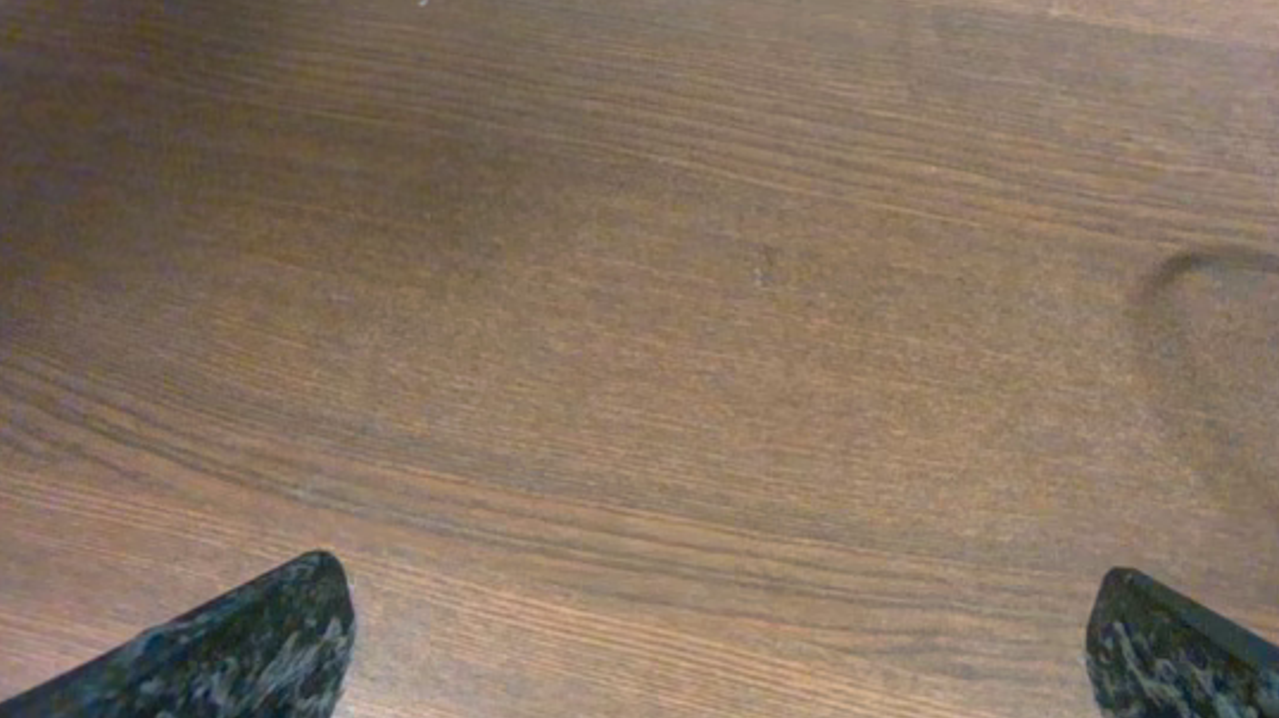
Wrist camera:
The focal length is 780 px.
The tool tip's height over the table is 19.0 cm.
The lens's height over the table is 29.1 cm.
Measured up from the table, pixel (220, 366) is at 0.0 cm.
